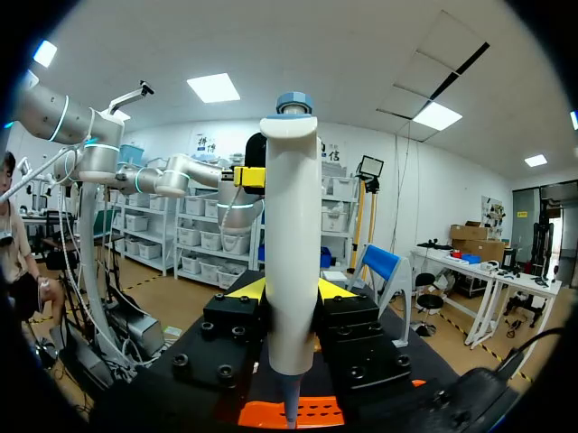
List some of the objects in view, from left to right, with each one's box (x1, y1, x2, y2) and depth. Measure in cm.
white storage bin: [125, 238, 139, 255]; 234.2 cm
white storage bin: [126, 214, 148, 232]; 234.2 cm
white storage bin: [128, 193, 150, 207]; 240.2 cm
white storage bin: [138, 241, 162, 259]; 235.7 cm
white storage bin: [150, 195, 166, 211]; 229.2 cm
white storage bin: [177, 227, 200, 246]; 225.6 cm
white storage bin: [181, 255, 201, 274]; 231.3 cm
white storage bin: [185, 196, 205, 216]; 234.1 cm
white storage bin: [200, 231, 221, 251]; 226.8 cm
white storage bin: [204, 199, 218, 218]; 233.0 cm
white storage bin: [222, 235, 250, 254]; 220.5 cm
white storage bin: [322, 211, 347, 232]; 213.3 cm
white storage bin: [332, 177, 355, 198]; 220.3 cm
blue and white chair: [346, 244, 413, 347]; 38.6 cm
white desk: [412, 247, 496, 345]; 179.8 cm

